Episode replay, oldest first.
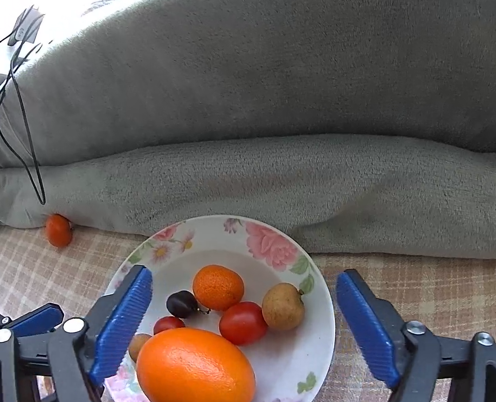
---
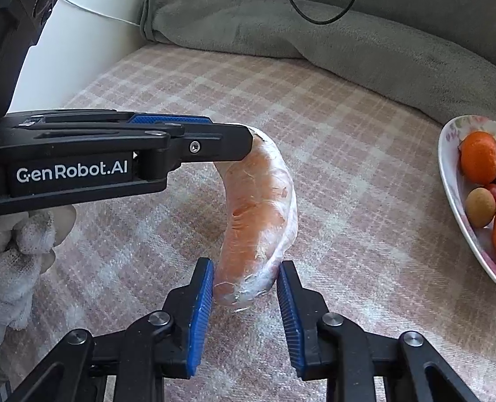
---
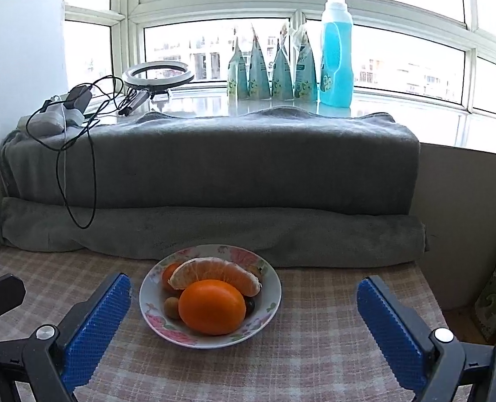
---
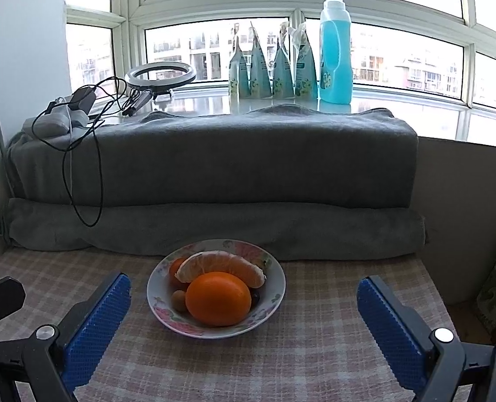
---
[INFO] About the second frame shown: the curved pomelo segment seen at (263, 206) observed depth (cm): 12.1
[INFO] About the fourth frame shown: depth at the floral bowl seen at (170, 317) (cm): 29.7
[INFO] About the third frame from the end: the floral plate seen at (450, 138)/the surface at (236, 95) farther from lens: surface at (236, 95)
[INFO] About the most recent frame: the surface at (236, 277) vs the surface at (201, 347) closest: surface at (201, 347)
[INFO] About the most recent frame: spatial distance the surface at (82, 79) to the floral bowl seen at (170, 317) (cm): 92.3
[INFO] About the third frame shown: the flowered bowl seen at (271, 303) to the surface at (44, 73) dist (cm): 76.7
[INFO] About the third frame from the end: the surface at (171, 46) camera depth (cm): 34.2
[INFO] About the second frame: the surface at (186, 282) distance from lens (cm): 15.2
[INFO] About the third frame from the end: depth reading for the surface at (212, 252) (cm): 16.3
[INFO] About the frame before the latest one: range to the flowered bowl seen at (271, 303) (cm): 31.3
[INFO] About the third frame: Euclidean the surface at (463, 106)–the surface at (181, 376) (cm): 152.1
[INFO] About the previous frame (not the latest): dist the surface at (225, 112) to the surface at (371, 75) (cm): 82.3
